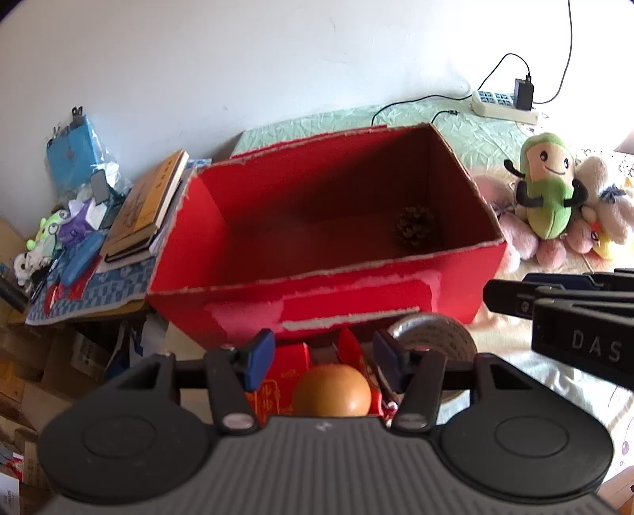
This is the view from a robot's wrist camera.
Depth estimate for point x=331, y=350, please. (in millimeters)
Around 291 millimeters.
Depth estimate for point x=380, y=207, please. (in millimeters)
Around 406 millimeters.
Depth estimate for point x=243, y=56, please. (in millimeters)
Around 534 millimeters.
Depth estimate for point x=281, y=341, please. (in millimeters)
Around 279 millimeters.
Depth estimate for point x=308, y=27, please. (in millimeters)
Around 491 millimeters.
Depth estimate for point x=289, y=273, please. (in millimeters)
Around 377 millimeters.
